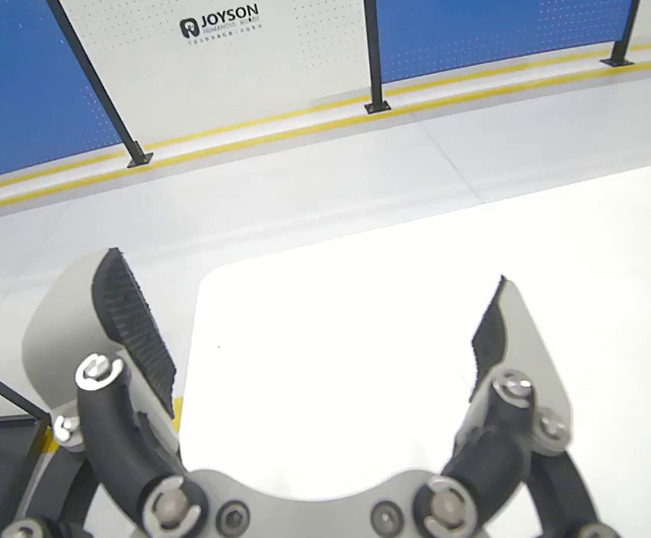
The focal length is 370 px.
proximity winner the point at (545,174) vs the point at (353,403): The point at (353,403)
depth of the point at (546,180): 1.49 m
proximity winner the point at (197,138) vs the point at (598,195): The point at (598,195)
deeper object, the point at (189,289) vs the point at (622,247): The point at (189,289)
line length the point at (545,174) to the point at (189,289): 1.54 m
